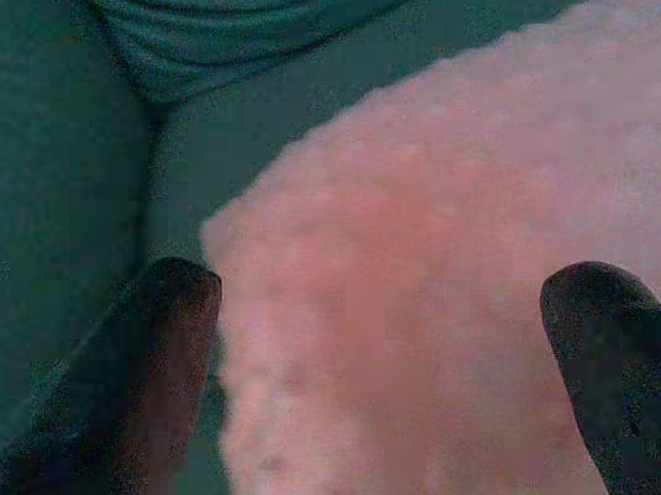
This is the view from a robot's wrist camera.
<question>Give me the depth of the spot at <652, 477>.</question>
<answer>Approximately 2.6 in.</answer>
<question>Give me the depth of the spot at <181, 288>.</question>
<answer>Approximately 3.4 in.</answer>
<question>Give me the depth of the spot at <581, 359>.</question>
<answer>Approximately 3.5 in.</answer>
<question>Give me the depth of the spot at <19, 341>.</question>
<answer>Approximately 8.8 in.</answer>
